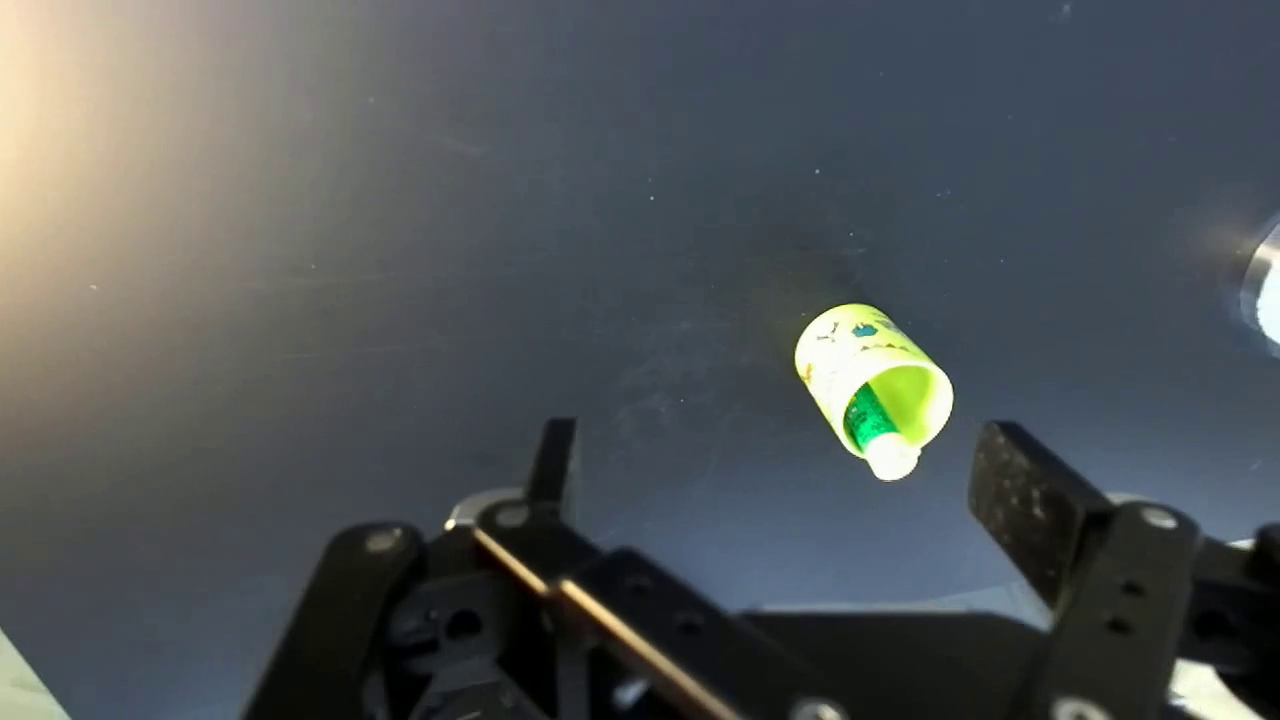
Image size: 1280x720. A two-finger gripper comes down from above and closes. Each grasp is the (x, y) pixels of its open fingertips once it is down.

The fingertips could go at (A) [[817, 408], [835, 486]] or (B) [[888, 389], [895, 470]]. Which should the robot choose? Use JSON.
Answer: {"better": "B", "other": "misses"}

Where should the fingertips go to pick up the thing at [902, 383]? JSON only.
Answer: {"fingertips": [[836, 441], [952, 417]]}

